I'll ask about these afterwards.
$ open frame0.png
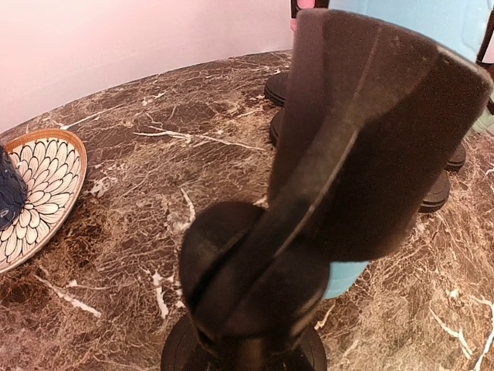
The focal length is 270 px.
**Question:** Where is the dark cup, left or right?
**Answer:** left

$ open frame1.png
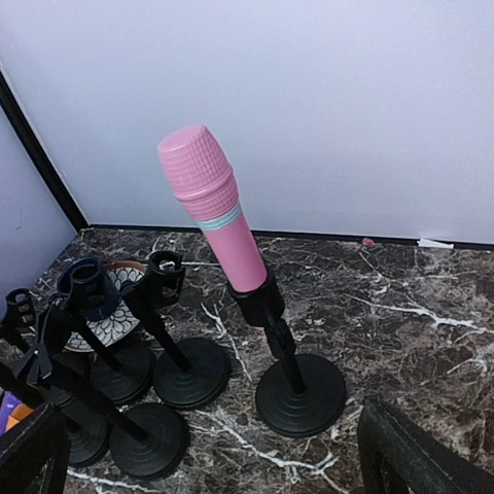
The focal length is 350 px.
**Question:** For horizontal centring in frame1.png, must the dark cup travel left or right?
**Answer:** right

